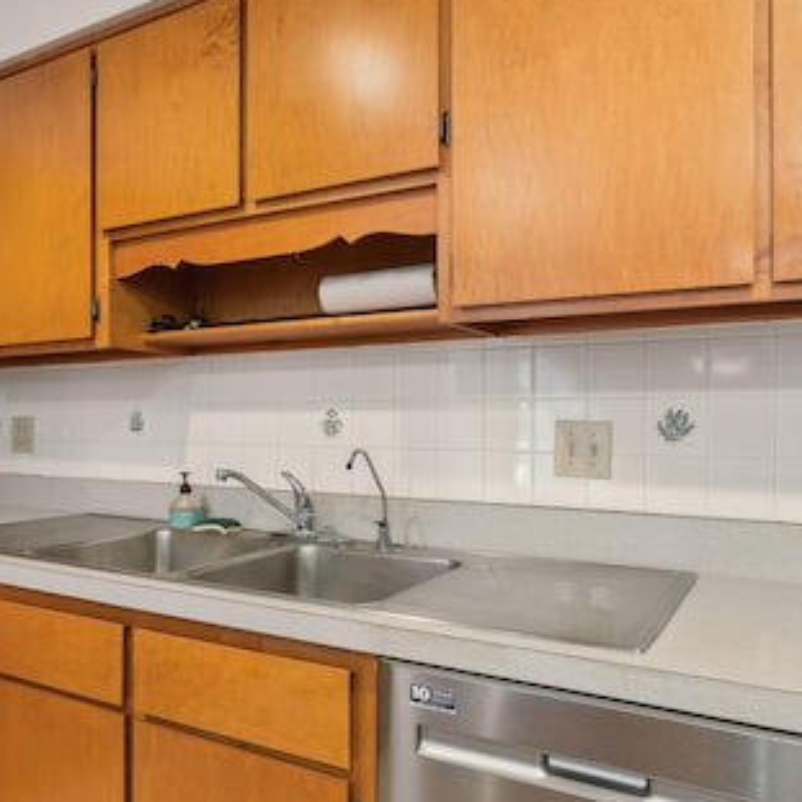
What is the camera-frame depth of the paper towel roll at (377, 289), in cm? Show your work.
Edge pixels: (317, 297), (436, 285)
Physical span across the line of sight ≈ 23.9 cm
Span in the image = √((436 − 317)² + (297 − 285)²) = 120 px
Focal length ≈ 760 px
Distance = focal length × physical span ÷ span in the image = 760 × 23.9 ÷ 120 = 151.4 cm
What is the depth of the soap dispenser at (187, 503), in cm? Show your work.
Edge pixels: (185, 471), (185, 528)
Physical span across the line of sight ≈ 14.9 cm
Span in the image = 528 − 471 = 57 px
Distance = focal length × physical span ÷ span in the image = 760 × 14.9 ÷ 57 = 198.7 cm
